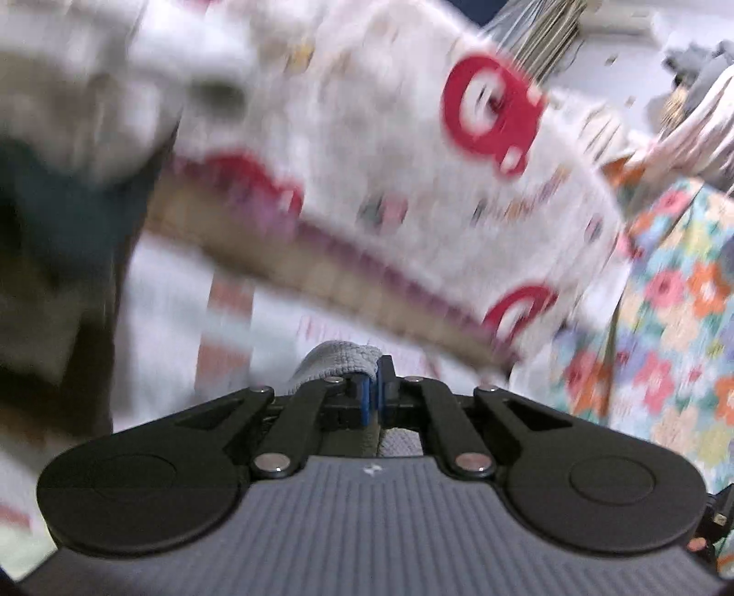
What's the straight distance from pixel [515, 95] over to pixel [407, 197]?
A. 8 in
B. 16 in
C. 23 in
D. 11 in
D.
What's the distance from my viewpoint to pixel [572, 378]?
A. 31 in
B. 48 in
A.
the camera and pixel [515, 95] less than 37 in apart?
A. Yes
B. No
A.
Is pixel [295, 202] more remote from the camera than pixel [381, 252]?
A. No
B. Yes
A.
